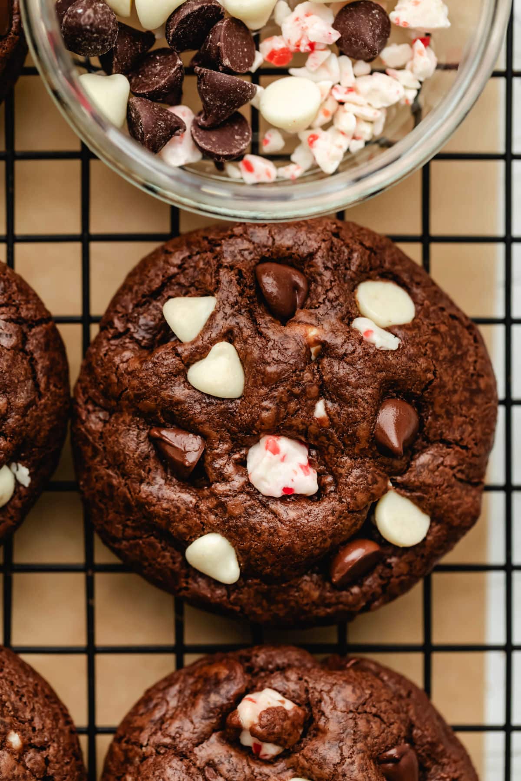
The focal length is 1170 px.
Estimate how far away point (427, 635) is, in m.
0.265
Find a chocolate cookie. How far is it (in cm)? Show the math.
Location: (283, 419)
Endpoints: (77, 410), (493, 432)
Size in the image = sqrt((493 - 77)^2 + (432 - 410)^2) = 417 px
Physical size: about 8.4 cm
Depth = focal length * physical size / size in the image = 1170 * 8.4 / 417 = 23.6 cm
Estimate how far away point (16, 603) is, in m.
0.262
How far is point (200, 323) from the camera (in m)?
0.233
